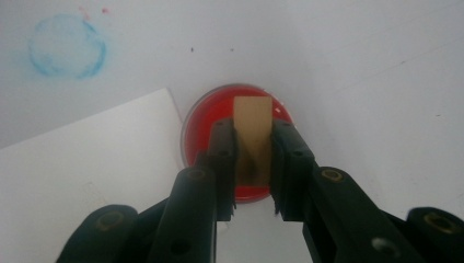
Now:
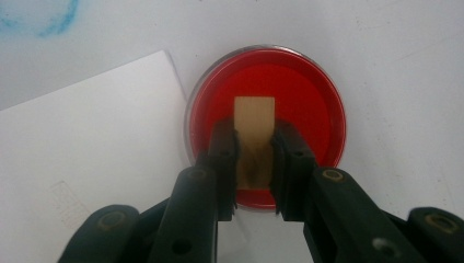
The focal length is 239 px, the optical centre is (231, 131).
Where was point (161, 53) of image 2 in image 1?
[164, 89]
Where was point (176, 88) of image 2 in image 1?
[175, 114]
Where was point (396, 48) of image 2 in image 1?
[335, 84]
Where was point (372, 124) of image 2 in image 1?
[320, 139]
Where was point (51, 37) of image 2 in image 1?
[86, 79]
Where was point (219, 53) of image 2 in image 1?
[206, 88]
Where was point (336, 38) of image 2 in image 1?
[291, 77]
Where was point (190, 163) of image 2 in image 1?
[185, 169]
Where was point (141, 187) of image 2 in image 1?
[148, 187]
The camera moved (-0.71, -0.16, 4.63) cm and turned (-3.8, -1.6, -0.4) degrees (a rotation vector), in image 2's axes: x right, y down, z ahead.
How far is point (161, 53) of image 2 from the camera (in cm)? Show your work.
Same point in image 1: (164, 89)
Lens distortion: small
Corrected for the turn = (164, 89) rotated by (3.8, 1.6, 0.4) degrees = (171, 72)
Shift in y = 72 - 53 = 19 px
Pixels from centre = 72 - 131 = -59 px
Depth = (focal length · move down - pixels from centre · move ahead) / shift = (239 · (-0.16) - (-59) · 4.63) / 19 = (-38.24 - (-273.17)) / 19 = 234.93 / 19 = 12.4 cm
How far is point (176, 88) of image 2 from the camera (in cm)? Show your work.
Same point in image 1: (175, 114)
Lens distortion: small
Corrected for the turn = (175, 114) rotated by (3.8, 1.6, 0.4) degrees = (182, 98)
Shift in y = 98 - 88 = 10 px
Pixels from centre = 98 - 131 = -33 px
Depth = (focal length · move down - pixels from centre · move ahead) / shift = (239 · (-0.16) - (-33) · 4.63) / 10 = (-38.24 - (-152.79)) / 10 = 114.55 / 10 = 11.5 cm
